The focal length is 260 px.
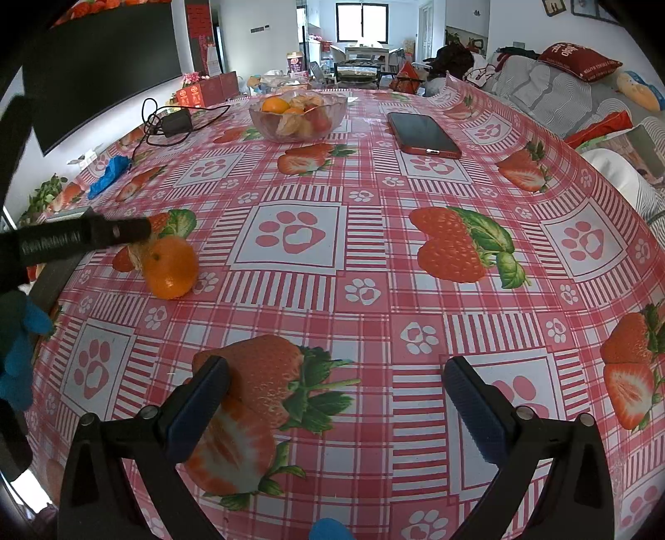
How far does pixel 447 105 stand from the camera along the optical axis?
0.408 metres

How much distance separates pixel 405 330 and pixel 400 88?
2.506 metres

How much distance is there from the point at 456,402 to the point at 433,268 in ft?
0.275

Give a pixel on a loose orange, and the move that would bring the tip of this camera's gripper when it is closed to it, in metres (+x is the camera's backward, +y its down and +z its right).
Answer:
(171,268), offset (0.005, -0.045, -0.095)

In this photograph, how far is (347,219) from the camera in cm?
17.9

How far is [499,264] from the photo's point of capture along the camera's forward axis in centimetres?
15.0

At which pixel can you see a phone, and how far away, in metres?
[422,135], 0.272 metres

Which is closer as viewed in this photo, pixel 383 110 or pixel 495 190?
pixel 495 190

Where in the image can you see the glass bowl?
[297,119]

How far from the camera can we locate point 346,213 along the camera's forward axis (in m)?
0.183

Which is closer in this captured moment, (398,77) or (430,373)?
(430,373)

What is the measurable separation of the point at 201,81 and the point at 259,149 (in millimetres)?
2504

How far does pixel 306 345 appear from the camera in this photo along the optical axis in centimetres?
12.1

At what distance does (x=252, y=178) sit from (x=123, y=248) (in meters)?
0.144

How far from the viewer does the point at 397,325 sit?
127 millimetres

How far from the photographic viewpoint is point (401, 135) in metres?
0.270

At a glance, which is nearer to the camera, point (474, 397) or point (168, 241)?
point (474, 397)

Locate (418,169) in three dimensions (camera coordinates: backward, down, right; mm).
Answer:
(-231, -115, 84)

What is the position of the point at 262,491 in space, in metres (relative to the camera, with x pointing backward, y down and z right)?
(-0.078, 0.087, -0.030)

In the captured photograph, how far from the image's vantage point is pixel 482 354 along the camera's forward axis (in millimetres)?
113
